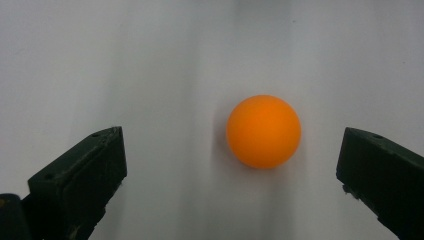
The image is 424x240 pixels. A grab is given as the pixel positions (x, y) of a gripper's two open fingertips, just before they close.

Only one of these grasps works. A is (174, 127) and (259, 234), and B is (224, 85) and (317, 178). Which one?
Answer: B

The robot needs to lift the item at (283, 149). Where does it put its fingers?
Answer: [[216, 111], [306, 164]]

